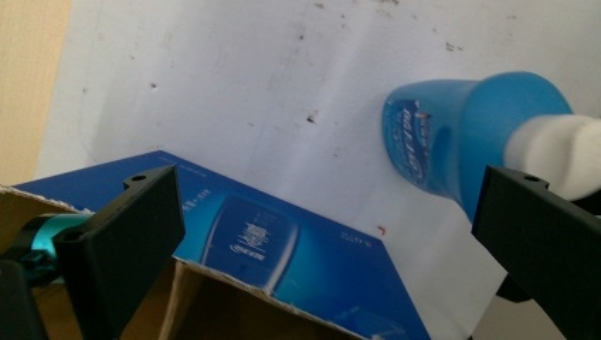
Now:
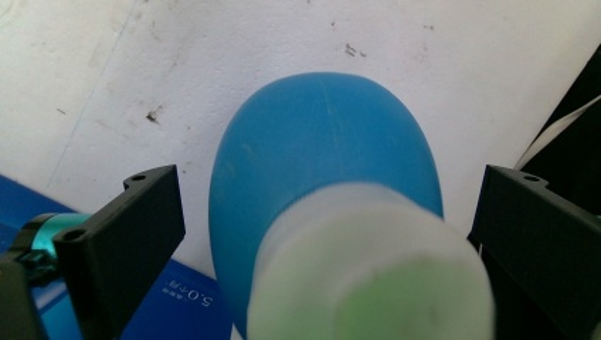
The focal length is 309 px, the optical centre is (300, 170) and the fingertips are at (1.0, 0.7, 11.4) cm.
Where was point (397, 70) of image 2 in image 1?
[488, 55]
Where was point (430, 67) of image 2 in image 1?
[515, 48]
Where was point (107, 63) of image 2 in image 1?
[278, 87]
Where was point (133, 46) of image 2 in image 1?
[295, 72]
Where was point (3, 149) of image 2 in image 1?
[217, 155]
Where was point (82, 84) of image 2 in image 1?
[264, 104]
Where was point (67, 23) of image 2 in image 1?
[252, 65]
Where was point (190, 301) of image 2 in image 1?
[358, 243]
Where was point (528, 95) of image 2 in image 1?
out of view
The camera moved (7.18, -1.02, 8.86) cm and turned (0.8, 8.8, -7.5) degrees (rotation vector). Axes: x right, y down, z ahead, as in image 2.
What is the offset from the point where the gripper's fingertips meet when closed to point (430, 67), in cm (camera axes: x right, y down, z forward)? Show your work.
Same point in image 1: (515, 48)
Lens distortion: small, but the parallax is too slight for a reliable depth
Estimated depth ≈ 22.1 cm
Right of the camera = (x − centre x) × depth / focal length = (430 − 300) × 22.1 / 309 = 9.3 cm
Down from the camera = (y − centre y) × depth / focal length = (67 − 170) × 22.1 / 309 = -7.4 cm
Offset = (right, down, depth) − fingertips = (9.3, -7.4, 22.1) − (1.0, 0.7, 11.4) = (8.3, -8.1, 10.7) cm
Is that point where the fingertips would close? no
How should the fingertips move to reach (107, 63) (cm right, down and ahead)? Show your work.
Same point in image 1: (278, 87)
Lens distortion: small
With the camera's turn undone = (278, 87) rotated by (-0.8, -8.8, 7.5) degrees = (241, 85)
Shift in x = 241 − 107 = 134 px
Pixels from centre = 241 − 300 = -59 px
Depth = (focal length × move right − pixels from centre × move ahead) / shift = (309 × 7.18 − (-59) × 8.86) / 134 = (2218.62 − (-522.74)) / 134 = 2741.36 / 134 = 20.5 cm
Right of the camera ≈ -13.0 cm
Down from the camera ≈ -7.2 cm
Offset = (right, down, depth) − fingertips = (-13.0, -7.2, 20.5) − (1.0, 0.7, 11.4) = (-14.0, -7.9, 9.1) cm
Is that point where the fingertips would close? no
